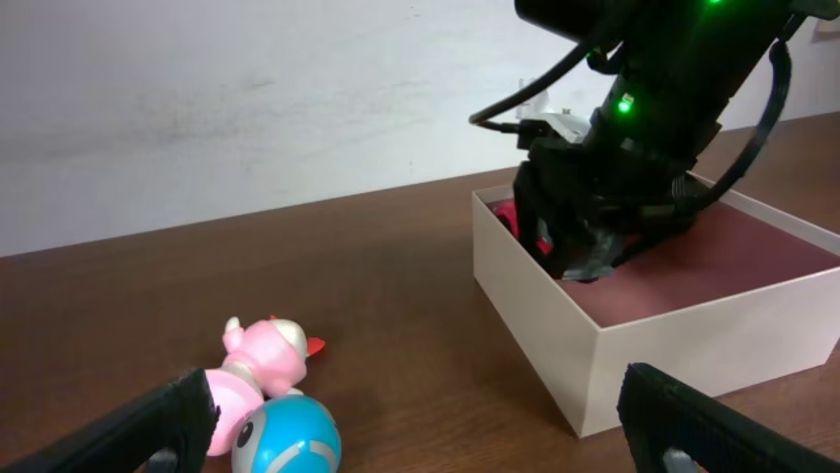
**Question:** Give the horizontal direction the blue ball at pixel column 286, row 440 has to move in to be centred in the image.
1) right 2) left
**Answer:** 1

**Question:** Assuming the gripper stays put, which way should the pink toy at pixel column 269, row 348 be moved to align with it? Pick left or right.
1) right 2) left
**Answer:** 1

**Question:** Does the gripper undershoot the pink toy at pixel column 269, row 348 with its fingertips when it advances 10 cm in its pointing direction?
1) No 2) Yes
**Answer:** 2

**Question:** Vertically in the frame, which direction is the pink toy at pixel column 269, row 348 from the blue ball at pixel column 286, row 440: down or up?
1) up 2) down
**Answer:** 1

